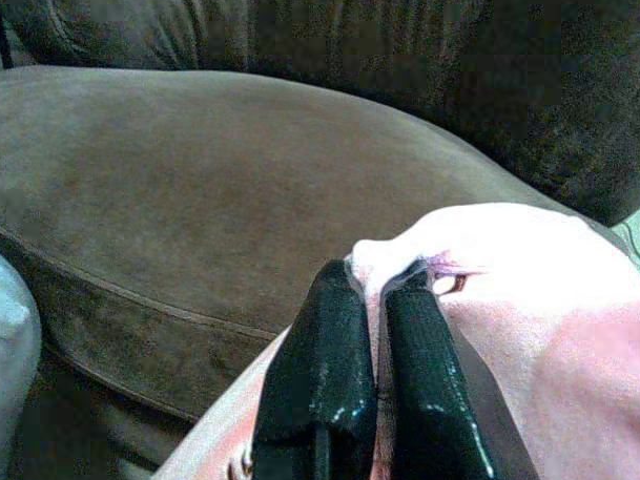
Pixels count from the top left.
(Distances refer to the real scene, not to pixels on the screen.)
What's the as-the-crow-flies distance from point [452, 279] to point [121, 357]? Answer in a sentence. I get 30.4 cm.
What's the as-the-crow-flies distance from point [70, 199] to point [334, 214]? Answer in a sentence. I get 19.0 cm.
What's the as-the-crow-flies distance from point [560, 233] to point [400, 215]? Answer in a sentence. I get 22.0 cm.
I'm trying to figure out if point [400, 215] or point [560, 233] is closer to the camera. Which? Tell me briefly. Looks like point [560, 233].
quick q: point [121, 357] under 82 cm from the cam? Yes.
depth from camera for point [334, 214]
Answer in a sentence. The camera is 32.4 cm from point [334, 214].
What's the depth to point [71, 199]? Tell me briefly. About 31.1 cm.
